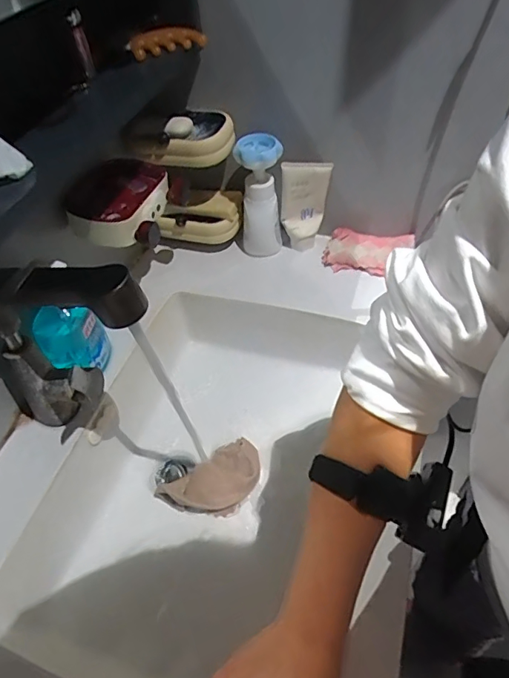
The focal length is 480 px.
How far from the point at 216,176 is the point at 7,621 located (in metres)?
0.65

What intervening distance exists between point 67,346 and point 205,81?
462 millimetres

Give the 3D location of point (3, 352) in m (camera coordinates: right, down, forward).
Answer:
(-0.281, 0.015, 0.538)

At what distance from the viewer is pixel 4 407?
613mm

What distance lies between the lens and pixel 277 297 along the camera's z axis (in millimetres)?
805

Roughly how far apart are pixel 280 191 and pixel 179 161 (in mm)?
166

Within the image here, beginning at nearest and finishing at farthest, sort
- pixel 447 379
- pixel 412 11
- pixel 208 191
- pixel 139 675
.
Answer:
pixel 447 379 → pixel 139 675 → pixel 412 11 → pixel 208 191

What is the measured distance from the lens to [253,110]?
75.0 cm

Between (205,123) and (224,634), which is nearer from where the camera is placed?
(224,634)

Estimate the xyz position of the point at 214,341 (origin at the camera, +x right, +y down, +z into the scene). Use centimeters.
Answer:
(-6.9, 0.4, 82.0)

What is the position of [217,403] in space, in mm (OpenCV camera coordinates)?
(-60, 102, 764)

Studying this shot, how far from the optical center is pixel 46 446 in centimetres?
60.5

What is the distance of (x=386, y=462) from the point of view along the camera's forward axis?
0.37 metres

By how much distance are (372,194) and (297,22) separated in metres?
0.27

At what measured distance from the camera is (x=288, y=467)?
67.1cm

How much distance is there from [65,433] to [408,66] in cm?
64.8

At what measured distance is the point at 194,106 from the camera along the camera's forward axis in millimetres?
749

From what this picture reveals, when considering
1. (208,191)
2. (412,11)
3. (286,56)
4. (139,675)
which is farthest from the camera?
(208,191)

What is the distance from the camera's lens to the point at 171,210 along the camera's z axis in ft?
2.64

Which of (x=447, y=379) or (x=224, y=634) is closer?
(x=447, y=379)

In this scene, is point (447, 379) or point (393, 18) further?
point (393, 18)

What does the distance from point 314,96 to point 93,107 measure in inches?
15.87

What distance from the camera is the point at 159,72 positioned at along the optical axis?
1.969ft
